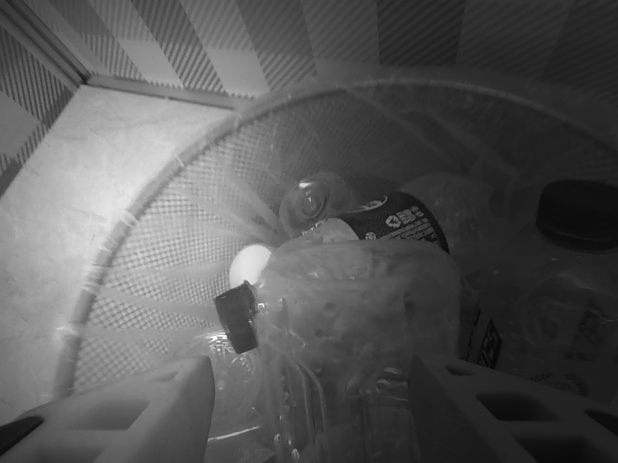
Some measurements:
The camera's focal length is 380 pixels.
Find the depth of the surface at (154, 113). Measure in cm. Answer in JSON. {"value_cm": 62.8}
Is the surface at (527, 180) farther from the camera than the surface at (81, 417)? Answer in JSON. {"value": true}
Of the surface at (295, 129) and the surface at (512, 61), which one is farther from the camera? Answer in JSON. {"value": "surface at (512, 61)"}
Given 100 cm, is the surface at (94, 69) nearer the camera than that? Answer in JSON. {"value": true}
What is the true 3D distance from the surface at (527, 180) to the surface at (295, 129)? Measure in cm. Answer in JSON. {"value_cm": 11.8}
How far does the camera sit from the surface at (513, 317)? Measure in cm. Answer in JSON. {"value_cm": 16.9}
